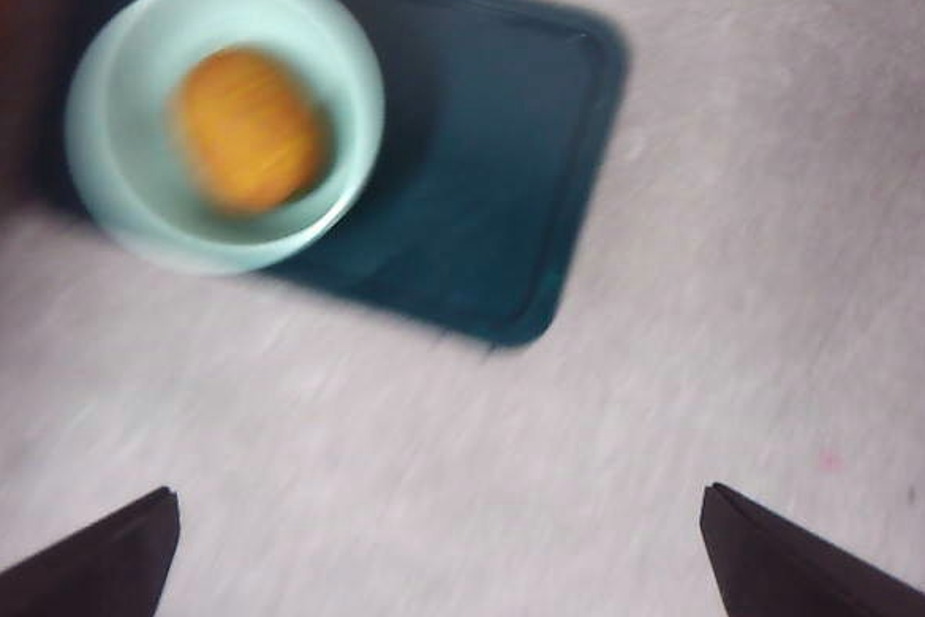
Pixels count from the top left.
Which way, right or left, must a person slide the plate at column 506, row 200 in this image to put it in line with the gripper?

left

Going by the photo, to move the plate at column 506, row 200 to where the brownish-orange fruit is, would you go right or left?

left

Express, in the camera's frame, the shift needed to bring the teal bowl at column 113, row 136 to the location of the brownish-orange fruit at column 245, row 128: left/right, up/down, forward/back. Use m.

right 0.056 m, then up 0.004 m, then forward 0.001 m

